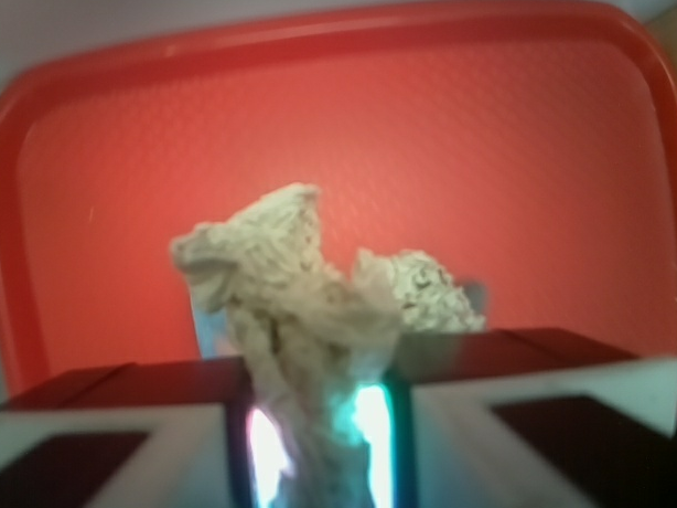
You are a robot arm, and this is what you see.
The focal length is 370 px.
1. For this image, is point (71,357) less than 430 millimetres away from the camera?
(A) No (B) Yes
(B) Yes
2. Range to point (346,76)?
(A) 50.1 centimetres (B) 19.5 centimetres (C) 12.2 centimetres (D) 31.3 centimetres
(B) 19.5 centimetres
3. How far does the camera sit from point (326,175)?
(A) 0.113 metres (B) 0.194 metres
(B) 0.194 metres
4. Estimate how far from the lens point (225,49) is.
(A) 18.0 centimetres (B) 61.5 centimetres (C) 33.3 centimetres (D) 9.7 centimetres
(A) 18.0 centimetres
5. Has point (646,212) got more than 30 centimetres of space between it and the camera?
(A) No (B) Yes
(A) No
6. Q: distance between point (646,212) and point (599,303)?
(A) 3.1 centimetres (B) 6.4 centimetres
(B) 6.4 centimetres
